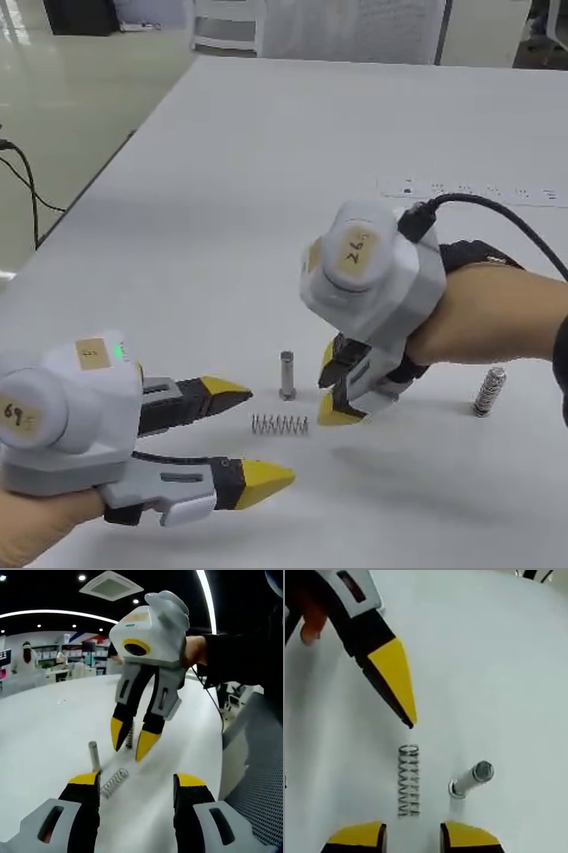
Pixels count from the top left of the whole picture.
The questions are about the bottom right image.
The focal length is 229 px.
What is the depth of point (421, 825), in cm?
15.2
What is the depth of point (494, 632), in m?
0.24
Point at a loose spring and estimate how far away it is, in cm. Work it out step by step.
Pixel: (408, 778)
Opposite edges: (408, 745), (408, 815)
Apparent size = 815 − 745 = 70 px
Actual size ≈ 5.4 cm
Depth = focal length × actual size ÷ apparent size = 229 × 5.4 ÷ 70 = 17.7 cm
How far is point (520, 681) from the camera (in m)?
0.21
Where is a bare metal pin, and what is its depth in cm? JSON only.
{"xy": [470, 777], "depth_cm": 12.0}
